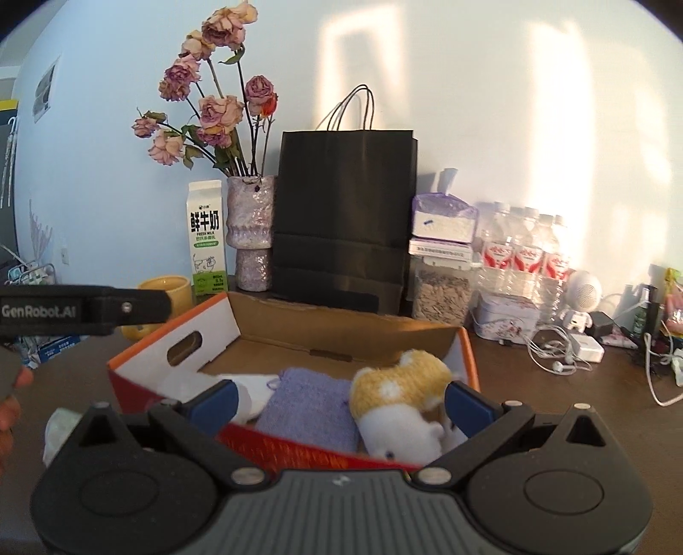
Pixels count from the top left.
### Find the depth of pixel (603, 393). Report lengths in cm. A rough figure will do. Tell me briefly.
The range from the camera to pixel (603, 393) is 34cm.

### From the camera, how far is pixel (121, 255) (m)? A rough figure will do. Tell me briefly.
Along the camera's viewing axis, pixel (121, 255) is 0.94m out.

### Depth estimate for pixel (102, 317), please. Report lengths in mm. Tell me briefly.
In this image, the depth of pixel (102, 317) is roughly 112mm.

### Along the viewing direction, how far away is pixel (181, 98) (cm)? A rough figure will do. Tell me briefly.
The camera sees pixel (181, 98) at a depth of 49cm.

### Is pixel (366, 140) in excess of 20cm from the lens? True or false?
True.

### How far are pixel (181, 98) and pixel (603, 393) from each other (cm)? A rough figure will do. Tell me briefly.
The distance separating pixel (181, 98) and pixel (603, 393) is roughly 92cm.

